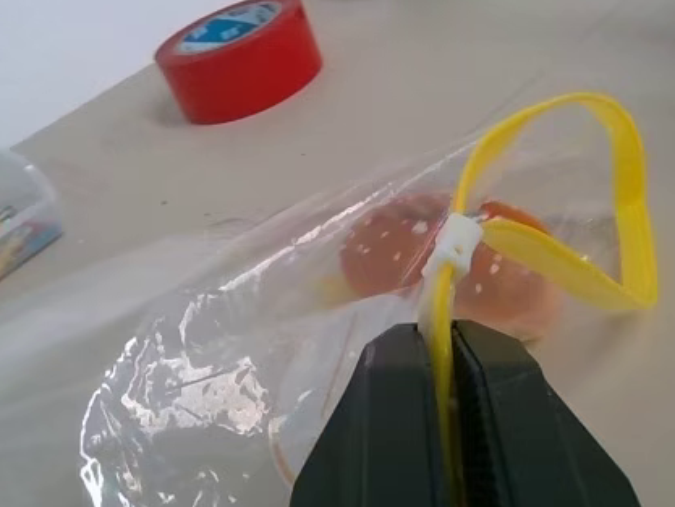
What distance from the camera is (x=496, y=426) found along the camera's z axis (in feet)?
0.22

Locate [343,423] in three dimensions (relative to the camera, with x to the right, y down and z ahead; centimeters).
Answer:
(0.1, 1.9, 7.1)

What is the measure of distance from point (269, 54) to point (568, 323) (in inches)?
12.09

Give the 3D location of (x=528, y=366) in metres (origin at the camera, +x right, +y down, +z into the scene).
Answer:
(0.023, 0.014, 0.074)

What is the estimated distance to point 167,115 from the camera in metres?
0.51

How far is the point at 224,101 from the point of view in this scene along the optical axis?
1.454 feet

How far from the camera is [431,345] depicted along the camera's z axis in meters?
0.09

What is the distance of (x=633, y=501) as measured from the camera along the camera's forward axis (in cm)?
6.0

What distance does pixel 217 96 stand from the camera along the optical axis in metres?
0.44

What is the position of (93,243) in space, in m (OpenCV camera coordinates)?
(-0.139, -0.005, 0.372)

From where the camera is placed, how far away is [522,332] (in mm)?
196

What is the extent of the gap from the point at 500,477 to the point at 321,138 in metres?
0.33

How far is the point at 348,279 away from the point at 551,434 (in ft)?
0.52

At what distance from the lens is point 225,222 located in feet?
1.10

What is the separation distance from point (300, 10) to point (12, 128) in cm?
29.1

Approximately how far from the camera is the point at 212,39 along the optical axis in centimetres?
45.9
